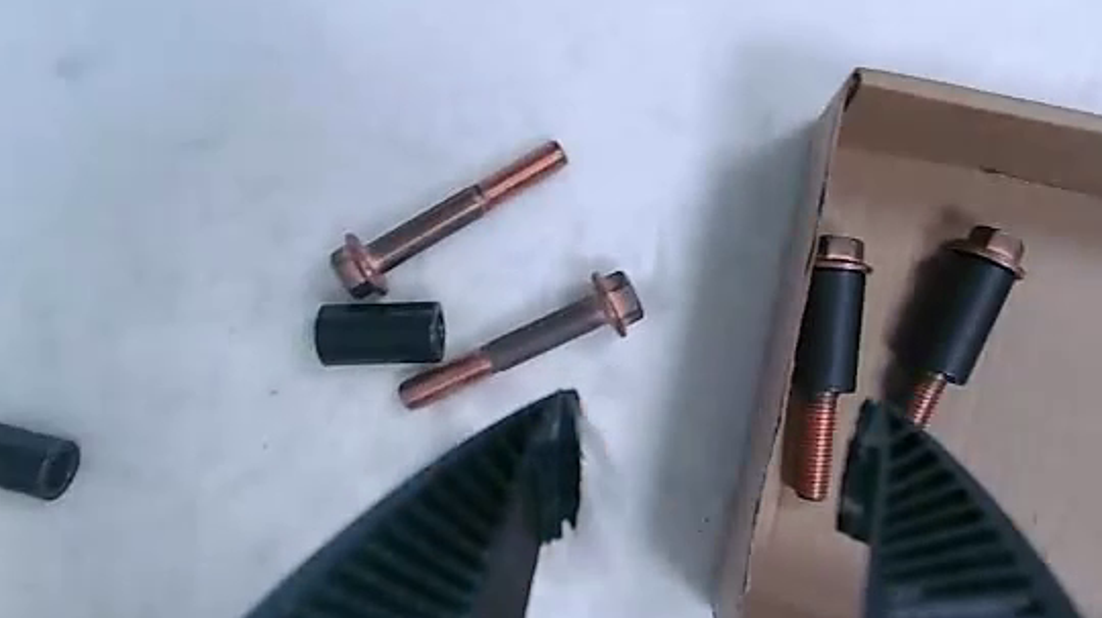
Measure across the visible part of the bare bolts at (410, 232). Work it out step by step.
Physical size: about 5.8 cm
Opposite edges: (340, 282), (514, 160)
Size in pixels = sqrt((514 - 340)^2 + (282 - 160)^2) = 213 px
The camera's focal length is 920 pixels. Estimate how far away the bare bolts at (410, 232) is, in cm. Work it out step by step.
Distance from the camera = focal length * physical size / size in pixels = 920 * 5.8 / 213 = 25.1 cm
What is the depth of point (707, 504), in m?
0.263
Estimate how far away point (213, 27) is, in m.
0.272
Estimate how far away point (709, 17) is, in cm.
27.0
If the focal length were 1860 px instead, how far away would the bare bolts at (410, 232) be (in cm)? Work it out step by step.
Distance from the camera = focal length * physical size / size in pixels = 1860 * 5.8 / 213 = 50.6 cm
